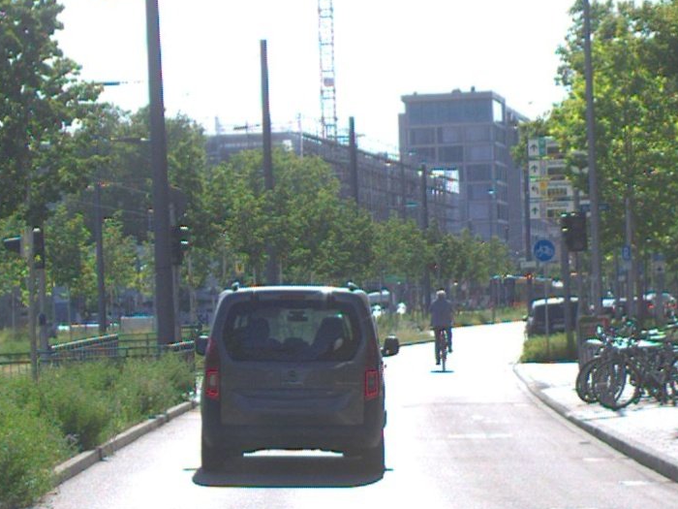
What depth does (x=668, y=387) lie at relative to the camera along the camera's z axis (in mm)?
46431

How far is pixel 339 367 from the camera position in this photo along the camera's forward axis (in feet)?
103

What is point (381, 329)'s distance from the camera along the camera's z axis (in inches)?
1232

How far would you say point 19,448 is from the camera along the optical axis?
24.4 meters
